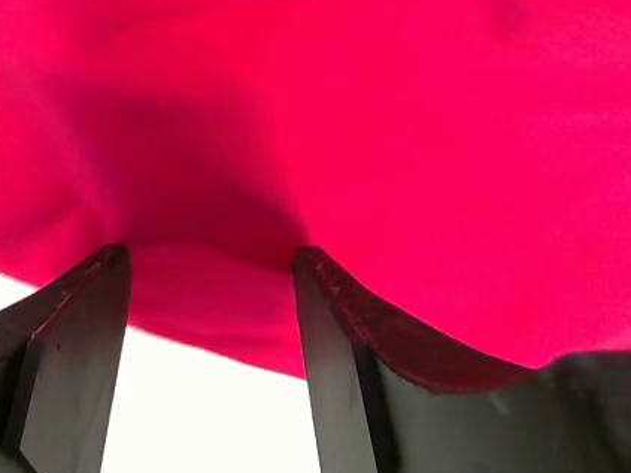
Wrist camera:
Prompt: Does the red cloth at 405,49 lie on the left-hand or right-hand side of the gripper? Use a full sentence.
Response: Aligning the TCP with the red cloth at 405,49 requires a shift to the right.

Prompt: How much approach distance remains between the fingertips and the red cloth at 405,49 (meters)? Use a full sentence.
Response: The along-axis distance from the fingertips to the red cloth at 405,49 works out to 0.018 m.

